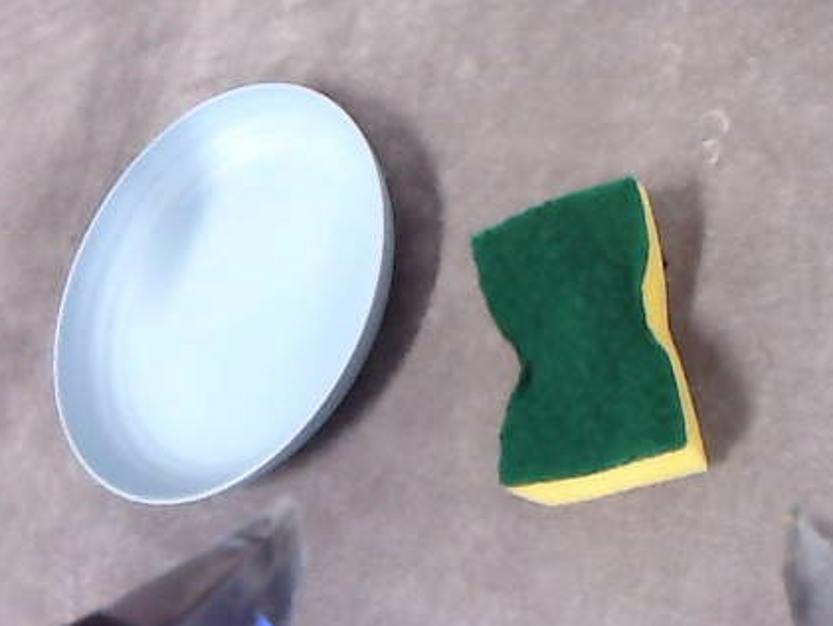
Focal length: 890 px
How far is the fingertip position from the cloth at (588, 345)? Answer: 16.5 centimeters.
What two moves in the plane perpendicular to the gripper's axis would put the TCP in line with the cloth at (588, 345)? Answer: Right: 1.5 centimeters / down: 3.1 centimeters.
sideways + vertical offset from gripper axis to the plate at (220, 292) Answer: Left: 15.4 centimeters / down: 5.3 centimeters.
